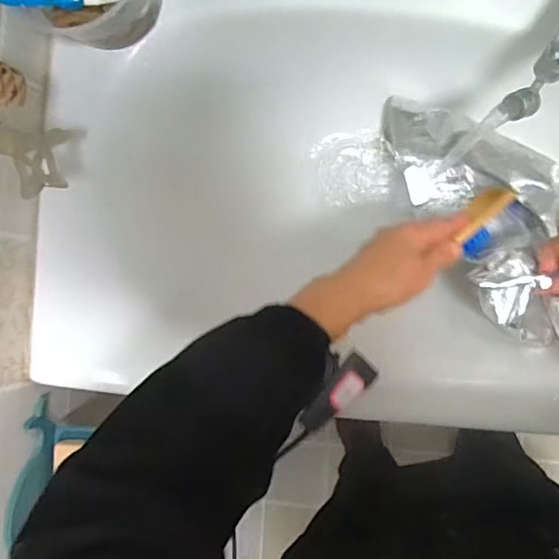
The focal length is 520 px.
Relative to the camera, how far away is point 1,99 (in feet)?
1.352

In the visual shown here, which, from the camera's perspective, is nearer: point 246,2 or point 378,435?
point 246,2

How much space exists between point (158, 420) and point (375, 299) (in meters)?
0.189

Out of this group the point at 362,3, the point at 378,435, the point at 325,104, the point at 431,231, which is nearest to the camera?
the point at 431,231

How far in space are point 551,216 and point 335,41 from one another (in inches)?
12.04

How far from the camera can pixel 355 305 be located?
40.8cm

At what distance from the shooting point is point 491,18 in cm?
51.7

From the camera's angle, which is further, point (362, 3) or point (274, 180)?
point (274, 180)

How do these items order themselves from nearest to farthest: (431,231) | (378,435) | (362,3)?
(431,231) → (362,3) → (378,435)

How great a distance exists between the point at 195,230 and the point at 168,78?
172mm

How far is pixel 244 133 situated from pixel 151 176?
123mm

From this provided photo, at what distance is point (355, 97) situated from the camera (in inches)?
24.66

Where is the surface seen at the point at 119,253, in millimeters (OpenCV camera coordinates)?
(-177, -29, 589)

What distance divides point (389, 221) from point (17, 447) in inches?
19.20

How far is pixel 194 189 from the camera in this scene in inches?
24.50

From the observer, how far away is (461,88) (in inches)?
22.88

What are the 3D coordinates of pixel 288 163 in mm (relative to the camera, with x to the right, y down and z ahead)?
(11, -146, 656)

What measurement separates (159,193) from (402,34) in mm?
323

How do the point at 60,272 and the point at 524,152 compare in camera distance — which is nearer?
the point at 524,152

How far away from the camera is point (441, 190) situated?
591 millimetres

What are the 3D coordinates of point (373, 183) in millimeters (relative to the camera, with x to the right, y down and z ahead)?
(120, -122, 658)

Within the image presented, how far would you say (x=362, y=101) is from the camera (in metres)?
0.627

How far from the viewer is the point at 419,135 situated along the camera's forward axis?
1.915 feet
